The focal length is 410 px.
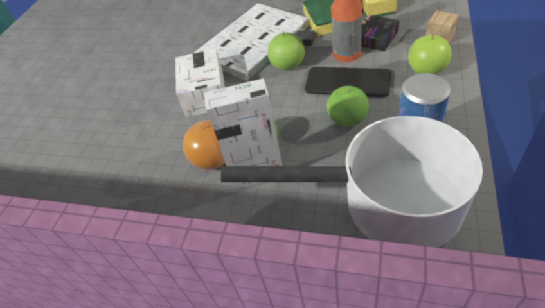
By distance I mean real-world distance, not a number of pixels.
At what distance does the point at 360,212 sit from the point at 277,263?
13.90 inches

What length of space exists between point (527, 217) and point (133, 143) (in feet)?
4.27

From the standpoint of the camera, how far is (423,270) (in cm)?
20.8

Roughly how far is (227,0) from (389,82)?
1.729 ft

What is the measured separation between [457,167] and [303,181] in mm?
229

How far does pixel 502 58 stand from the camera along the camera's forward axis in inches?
80.82

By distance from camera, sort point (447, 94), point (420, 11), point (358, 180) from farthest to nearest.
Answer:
point (420, 11) → point (358, 180) → point (447, 94)

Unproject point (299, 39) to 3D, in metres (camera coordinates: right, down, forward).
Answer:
(0.053, -0.228, 0.821)

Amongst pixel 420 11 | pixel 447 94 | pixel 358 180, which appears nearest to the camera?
pixel 447 94

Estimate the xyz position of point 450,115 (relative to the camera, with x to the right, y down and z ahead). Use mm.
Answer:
(307, -66, 712)

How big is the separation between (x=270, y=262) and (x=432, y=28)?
0.75 meters

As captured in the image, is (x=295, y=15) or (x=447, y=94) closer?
(x=447, y=94)

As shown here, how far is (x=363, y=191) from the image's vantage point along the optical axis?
63.1 centimetres

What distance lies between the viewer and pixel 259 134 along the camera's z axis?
59.2 cm

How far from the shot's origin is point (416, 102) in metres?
0.58

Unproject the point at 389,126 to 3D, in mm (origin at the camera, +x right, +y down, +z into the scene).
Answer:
(172, -41, 607)

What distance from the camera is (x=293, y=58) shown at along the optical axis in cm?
81.4

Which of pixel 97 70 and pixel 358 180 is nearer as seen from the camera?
pixel 358 180

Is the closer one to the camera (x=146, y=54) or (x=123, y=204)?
(x=123, y=204)

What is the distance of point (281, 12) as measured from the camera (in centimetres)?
97.3

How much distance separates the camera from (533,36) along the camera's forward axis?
2131 millimetres

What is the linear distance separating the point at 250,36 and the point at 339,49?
0.701ft

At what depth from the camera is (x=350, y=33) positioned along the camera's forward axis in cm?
79.6
